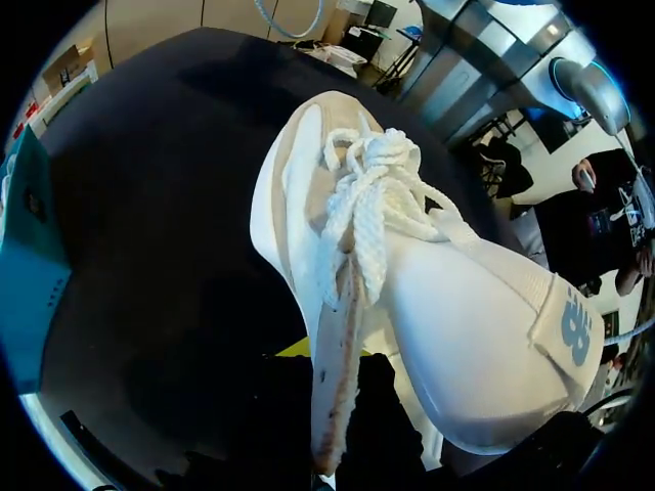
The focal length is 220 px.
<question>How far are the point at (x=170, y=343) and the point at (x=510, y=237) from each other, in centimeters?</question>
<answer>~67.5 centimeters</answer>
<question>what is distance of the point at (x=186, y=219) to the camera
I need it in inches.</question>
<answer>~7.9 inches</answer>
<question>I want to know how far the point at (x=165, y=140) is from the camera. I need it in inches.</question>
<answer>~8.5 inches</answer>
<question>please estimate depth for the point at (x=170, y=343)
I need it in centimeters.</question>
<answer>~15.8 centimeters</answer>
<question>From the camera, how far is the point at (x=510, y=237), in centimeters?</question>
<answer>~39.8 centimeters</answer>
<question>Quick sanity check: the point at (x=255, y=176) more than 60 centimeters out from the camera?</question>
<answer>no</answer>
